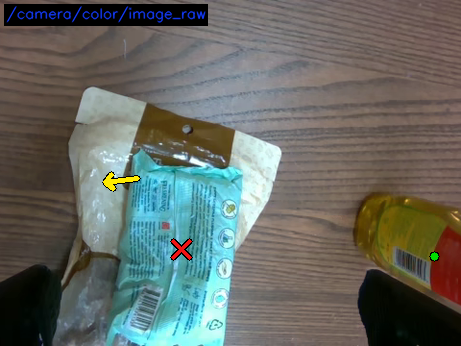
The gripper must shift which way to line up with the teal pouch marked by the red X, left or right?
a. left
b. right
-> a
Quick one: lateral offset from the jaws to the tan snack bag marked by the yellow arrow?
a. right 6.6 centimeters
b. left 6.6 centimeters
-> b
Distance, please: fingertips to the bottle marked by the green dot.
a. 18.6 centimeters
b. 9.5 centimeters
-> a
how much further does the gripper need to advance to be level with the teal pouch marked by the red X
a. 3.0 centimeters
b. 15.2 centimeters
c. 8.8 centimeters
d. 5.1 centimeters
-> c
